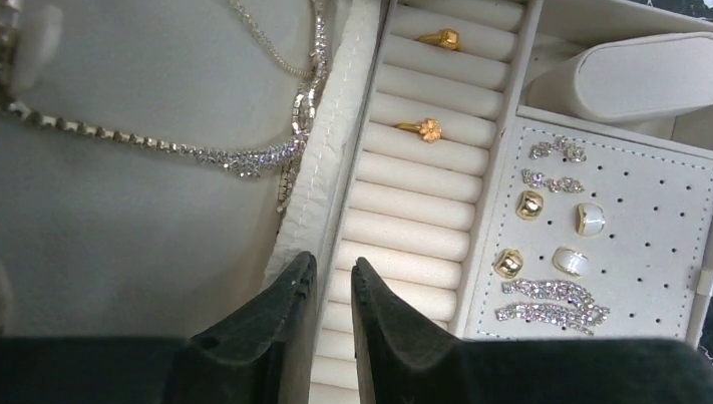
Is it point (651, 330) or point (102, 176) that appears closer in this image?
point (651, 330)

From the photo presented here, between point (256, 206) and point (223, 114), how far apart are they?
0.045 meters

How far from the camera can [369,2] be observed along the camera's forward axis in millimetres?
156

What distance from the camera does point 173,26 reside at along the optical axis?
20.2cm

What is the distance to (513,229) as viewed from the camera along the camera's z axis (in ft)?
0.638

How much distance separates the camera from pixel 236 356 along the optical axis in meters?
0.064

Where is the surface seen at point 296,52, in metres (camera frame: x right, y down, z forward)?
(-0.028, -0.068, 0.197)

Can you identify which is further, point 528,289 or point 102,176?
point 102,176

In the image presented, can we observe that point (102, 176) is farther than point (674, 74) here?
Yes

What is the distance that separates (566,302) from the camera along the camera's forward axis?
19.6 centimetres

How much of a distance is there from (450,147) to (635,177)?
0.082 meters

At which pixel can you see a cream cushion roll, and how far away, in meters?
[643, 74], 0.189 meters

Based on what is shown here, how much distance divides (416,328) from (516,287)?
0.128m

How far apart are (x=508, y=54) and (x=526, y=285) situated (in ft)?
0.338

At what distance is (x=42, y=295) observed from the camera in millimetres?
213

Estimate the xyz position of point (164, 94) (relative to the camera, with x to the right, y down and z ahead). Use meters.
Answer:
(-0.091, -0.051, 0.202)

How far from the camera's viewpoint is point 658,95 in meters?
0.189

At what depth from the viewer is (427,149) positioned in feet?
0.634
